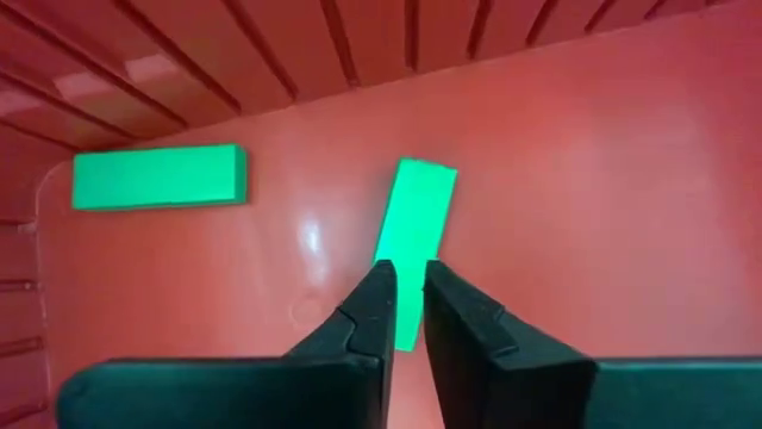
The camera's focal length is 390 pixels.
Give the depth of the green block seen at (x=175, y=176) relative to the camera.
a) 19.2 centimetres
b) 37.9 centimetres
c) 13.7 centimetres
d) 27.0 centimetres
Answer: a)
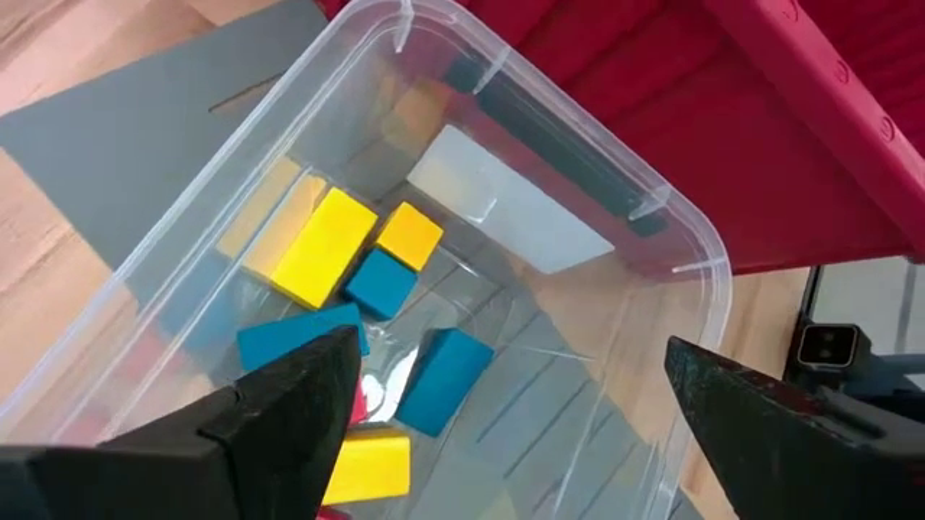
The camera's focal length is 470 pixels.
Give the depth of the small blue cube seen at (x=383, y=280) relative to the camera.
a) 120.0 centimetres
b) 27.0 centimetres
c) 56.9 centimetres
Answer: b)
